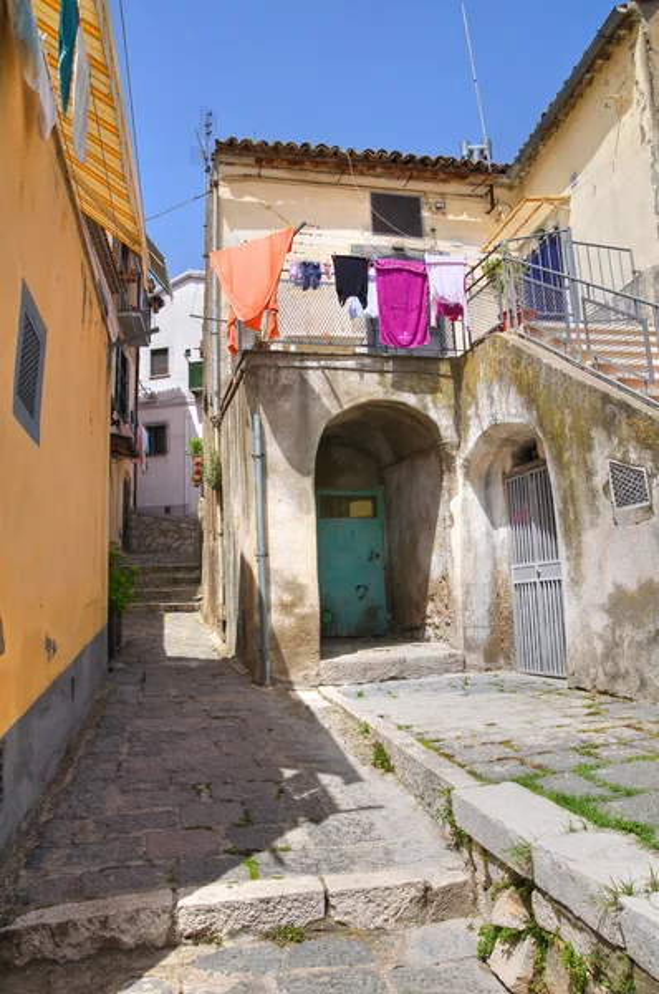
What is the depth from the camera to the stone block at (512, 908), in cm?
311.5
